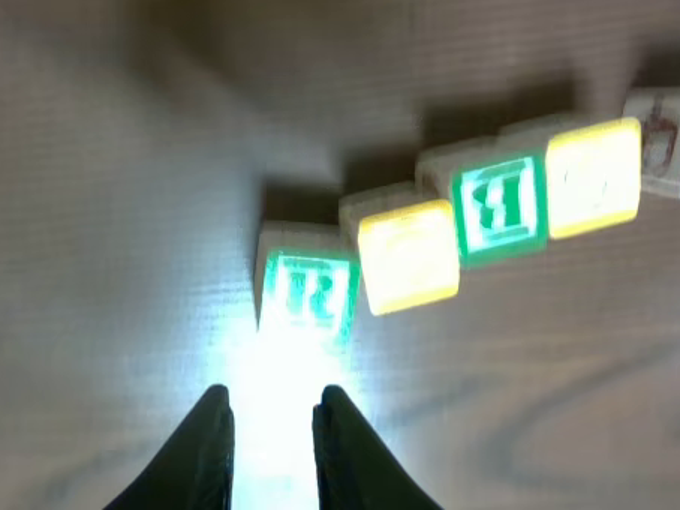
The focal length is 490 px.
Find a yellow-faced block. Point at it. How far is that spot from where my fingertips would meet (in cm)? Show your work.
Where the fingertips would meet: at (265, 413), depth ≈ 9.5 cm
Yellow-faced block: at (408, 234), depth ≈ 14.7 cm
Ahead = object depth - fingertip depth = 14.7 - 9.5 = 5.2 cm
Right of the fingertips ≈ 4.3 cm
Down from the fingertips ≈ -3.5 cm
Total distance = √(ahead² + right² + down²) = √(5.2² + 4.3² + (-3.5)²) = 7.6 cm
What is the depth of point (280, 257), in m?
0.14
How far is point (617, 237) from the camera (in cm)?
18.7
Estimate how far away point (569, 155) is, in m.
0.14
